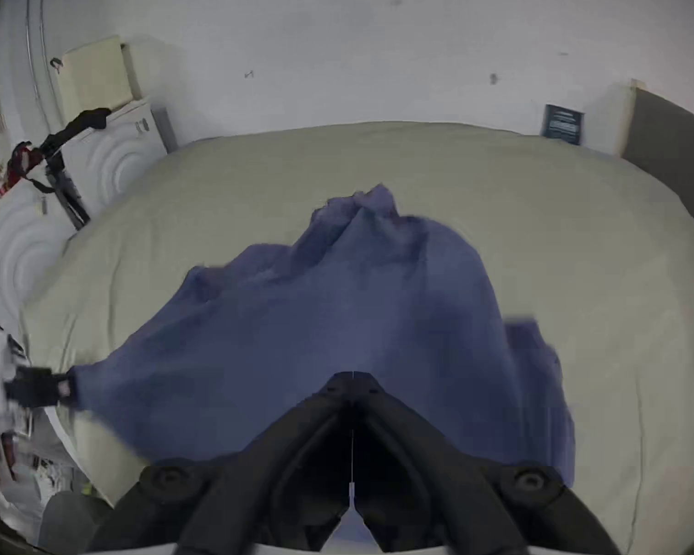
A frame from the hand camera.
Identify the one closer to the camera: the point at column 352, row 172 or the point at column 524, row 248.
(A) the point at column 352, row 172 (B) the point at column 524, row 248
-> (B)
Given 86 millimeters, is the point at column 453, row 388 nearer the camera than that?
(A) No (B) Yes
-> (A)
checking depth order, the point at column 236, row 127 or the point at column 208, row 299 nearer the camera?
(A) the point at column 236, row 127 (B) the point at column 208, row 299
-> (B)
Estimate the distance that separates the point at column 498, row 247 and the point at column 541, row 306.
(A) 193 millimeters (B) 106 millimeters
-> (B)
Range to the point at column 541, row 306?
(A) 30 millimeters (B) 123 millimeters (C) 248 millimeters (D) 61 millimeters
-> (C)
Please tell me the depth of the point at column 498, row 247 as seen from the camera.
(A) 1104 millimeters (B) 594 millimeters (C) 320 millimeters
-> (C)
